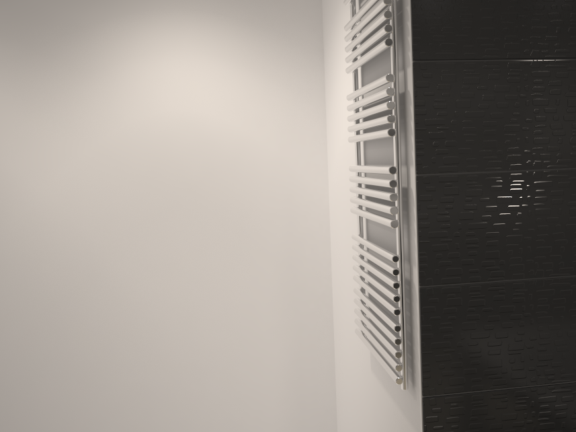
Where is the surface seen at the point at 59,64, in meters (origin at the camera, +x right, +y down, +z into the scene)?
(-0.95, -0.63, 2.47)

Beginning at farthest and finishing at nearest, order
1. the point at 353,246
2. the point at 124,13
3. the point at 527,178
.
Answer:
the point at 124,13
the point at 353,246
the point at 527,178

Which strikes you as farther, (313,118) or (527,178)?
(313,118)

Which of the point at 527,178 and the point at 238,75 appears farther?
the point at 238,75

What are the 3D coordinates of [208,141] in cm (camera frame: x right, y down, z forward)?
(-34, -32, 257)

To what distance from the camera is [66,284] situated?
2.56 meters

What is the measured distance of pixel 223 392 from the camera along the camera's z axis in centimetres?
267

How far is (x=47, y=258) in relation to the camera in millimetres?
2536

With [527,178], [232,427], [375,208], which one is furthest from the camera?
[232,427]

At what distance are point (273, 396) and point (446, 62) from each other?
1782 mm

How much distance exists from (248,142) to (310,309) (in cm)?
79

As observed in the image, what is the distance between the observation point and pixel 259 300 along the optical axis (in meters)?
2.66

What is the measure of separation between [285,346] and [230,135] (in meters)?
0.96

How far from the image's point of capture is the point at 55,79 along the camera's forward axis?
8.12ft

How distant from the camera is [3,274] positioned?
2.52 meters

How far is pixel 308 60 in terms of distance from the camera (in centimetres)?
259

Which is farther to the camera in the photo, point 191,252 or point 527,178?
point 191,252

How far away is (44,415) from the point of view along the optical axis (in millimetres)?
2594

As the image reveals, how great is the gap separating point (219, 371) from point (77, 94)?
4.37 ft

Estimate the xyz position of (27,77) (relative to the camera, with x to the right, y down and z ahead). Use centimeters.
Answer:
(-107, -57, 246)

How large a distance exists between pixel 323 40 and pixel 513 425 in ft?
5.65

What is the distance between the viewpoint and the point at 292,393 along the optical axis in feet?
8.90

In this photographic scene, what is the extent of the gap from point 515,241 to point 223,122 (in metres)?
1.45
